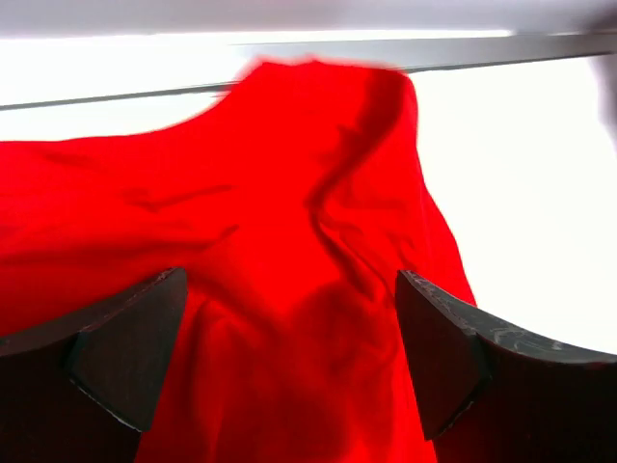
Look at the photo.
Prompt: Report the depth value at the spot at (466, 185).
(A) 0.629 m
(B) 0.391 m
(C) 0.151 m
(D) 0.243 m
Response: (D) 0.243 m

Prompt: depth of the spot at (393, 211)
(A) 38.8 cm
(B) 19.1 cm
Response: (B) 19.1 cm

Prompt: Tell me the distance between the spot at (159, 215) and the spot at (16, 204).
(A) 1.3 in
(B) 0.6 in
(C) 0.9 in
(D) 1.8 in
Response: (D) 1.8 in

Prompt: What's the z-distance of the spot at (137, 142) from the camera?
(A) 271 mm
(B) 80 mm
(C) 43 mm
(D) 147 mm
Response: (D) 147 mm

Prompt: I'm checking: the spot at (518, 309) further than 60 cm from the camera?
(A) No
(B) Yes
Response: (A) No

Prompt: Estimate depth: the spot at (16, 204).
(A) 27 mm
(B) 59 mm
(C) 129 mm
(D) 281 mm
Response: (C) 129 mm

